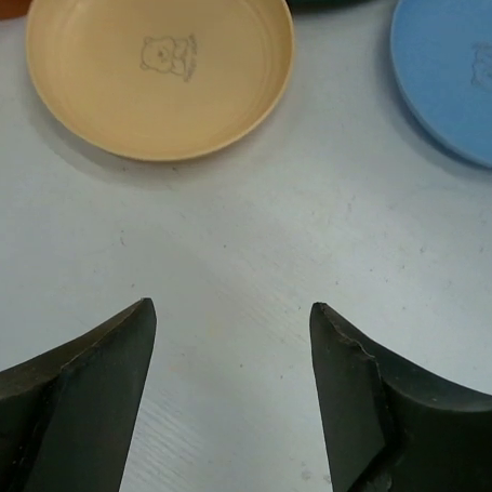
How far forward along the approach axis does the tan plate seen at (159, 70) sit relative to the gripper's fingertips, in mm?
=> 252 millimeters.
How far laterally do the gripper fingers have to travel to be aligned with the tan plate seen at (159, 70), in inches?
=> My estimate is 2.6 inches to the left.
